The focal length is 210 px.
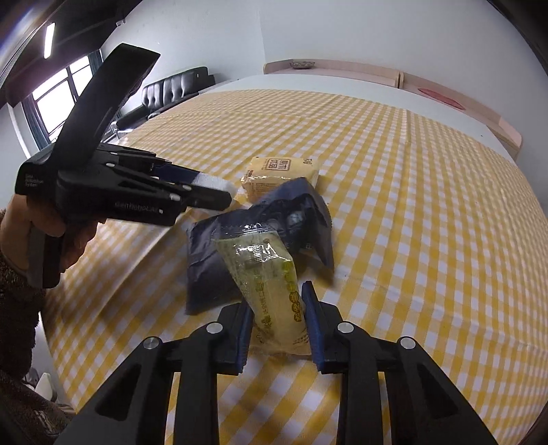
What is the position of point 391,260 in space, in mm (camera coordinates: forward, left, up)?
(161, -98, -21)

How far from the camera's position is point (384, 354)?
0.07 metres

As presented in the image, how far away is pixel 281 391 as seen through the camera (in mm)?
108

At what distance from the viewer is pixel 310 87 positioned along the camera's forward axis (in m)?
0.56

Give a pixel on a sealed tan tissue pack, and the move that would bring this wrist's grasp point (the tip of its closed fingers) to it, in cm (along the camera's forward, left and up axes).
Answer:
[281, 170], offset (5.9, -0.4, 9.6)

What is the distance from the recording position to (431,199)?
204 mm

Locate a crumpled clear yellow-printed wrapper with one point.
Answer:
(274, 291)

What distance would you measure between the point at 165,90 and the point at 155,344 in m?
3.10

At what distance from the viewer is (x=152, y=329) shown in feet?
0.46

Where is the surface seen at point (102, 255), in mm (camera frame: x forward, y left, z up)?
(195, 212, -23)

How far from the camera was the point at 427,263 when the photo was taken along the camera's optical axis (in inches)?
6.07

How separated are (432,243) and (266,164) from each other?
0.18 meters

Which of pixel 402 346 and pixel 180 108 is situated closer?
pixel 402 346

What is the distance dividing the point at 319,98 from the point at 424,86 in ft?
3.26

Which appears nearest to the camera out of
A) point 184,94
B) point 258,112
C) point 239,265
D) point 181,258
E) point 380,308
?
point 239,265

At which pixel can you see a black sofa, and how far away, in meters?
(171, 89), 1.955 meters

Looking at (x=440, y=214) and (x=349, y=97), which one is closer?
(x=440, y=214)

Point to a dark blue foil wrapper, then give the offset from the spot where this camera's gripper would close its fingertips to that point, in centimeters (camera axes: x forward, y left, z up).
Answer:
(205, 263), offset (1.4, 5.1, 1.7)

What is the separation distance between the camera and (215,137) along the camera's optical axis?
0.35 m

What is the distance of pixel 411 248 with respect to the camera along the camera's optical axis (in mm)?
166

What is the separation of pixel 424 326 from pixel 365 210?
125 millimetres
